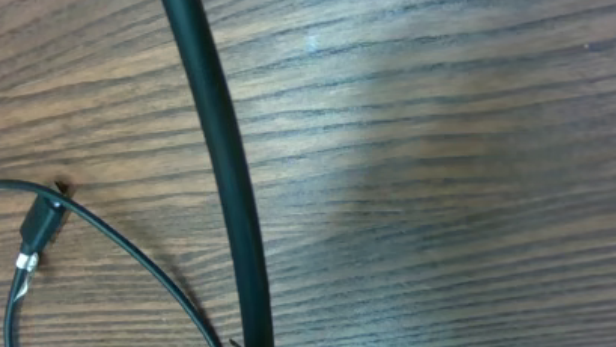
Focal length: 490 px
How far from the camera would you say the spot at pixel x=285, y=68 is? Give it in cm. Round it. 16 centimeters, roughly.
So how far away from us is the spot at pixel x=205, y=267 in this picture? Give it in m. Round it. The spot at pixel x=205, y=267 sits about 0.18 meters away.
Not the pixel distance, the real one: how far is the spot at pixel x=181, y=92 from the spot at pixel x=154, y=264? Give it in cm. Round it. About 7 centimeters apart.
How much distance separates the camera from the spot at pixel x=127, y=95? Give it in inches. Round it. Looks like 7 inches.
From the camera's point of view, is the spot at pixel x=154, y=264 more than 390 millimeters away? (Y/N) N
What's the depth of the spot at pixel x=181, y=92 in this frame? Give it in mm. Somewhere near 165 millimeters.
